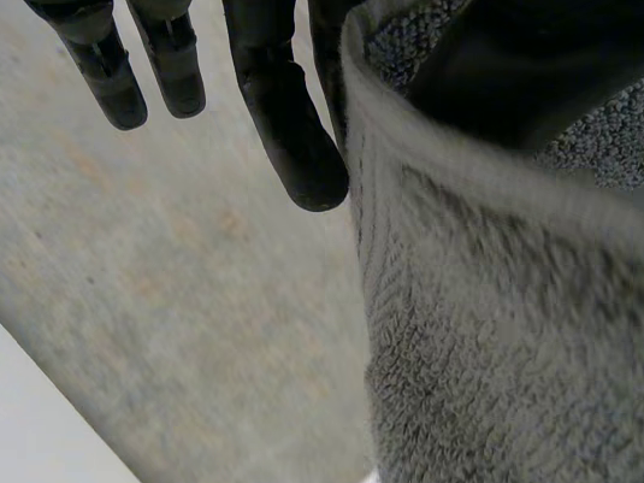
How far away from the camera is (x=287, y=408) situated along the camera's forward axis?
2.197 feet

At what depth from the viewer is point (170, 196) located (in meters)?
0.67

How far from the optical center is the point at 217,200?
680 mm

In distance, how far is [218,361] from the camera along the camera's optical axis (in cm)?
66.3

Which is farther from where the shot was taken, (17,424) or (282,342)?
(282,342)

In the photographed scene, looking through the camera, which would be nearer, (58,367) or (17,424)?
(17,424)

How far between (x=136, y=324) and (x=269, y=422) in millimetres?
230

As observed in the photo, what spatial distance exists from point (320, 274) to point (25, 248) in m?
0.41

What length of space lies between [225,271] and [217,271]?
0.01 metres

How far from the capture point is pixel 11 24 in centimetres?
66.6

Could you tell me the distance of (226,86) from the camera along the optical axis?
0.69 metres

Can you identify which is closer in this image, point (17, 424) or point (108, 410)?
point (17, 424)

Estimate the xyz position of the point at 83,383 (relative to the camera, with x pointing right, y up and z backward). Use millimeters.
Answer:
(-324, -193, -638)

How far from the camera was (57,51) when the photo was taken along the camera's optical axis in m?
0.67

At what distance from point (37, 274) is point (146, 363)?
0.626 ft

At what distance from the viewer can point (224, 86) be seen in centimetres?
69.3

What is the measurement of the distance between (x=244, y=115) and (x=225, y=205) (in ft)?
0.45

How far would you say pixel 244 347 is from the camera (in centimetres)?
66.9

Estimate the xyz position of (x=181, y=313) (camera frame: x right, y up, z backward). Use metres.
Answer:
(-0.197, -0.101, -0.662)

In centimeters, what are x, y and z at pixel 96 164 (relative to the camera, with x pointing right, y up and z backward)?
(-31.6, 10.8, -66.4)

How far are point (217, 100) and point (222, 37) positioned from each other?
9.3 centimetres
